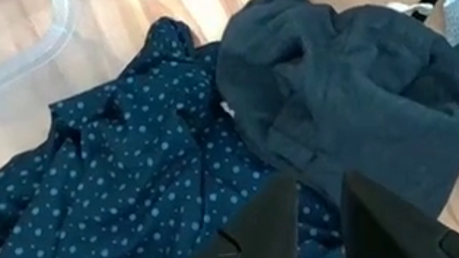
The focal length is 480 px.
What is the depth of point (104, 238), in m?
0.34
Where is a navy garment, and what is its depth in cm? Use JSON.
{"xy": [105, 204], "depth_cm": 34.1}
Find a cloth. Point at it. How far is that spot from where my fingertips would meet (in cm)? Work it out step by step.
Where the fingertips would meet: pixel (328, 199), depth ≈ 10.9 cm
Cloth: pixel (354, 95), depth ≈ 30.1 cm
Forward = object depth − fingertip depth = 30.1 − 10.9 = 19.2 cm
Right of the fingertips ≈ 3.5 cm
Down from the fingertips ≈ -3.3 cm
Total distance = √(forward² + right² + down²) = √(19.2² + 3.5² + (-3.3)²) = 19.8 cm
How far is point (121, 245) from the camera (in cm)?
33.4
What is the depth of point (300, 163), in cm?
33.4
